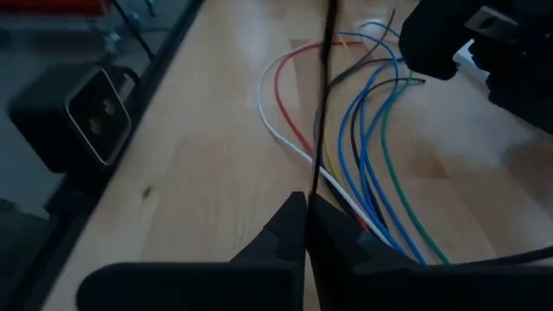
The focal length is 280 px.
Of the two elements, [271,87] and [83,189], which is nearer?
[83,189]

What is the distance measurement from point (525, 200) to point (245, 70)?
23.4cm

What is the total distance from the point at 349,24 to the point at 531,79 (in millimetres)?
266

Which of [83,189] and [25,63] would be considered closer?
[83,189]

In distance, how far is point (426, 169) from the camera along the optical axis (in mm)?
180

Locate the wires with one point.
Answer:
(363, 164)

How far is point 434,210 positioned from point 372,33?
0.27 metres

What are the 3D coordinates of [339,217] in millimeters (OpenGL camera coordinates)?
(18, -17, -82)

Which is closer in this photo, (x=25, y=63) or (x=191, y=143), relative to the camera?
(x=191, y=143)

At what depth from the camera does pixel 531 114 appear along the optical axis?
0.497 feet

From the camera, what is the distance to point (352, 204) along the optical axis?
15.1 cm

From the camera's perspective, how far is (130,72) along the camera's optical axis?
230mm

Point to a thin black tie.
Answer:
(324, 95)

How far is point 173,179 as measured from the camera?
0.549ft

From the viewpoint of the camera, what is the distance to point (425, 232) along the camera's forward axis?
5.64 inches

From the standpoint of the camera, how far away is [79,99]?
0.14 m

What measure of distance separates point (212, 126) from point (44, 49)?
8.978 ft

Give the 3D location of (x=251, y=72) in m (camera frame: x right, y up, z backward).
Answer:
(-0.025, 0.082, -0.268)

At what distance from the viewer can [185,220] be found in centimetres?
14.7
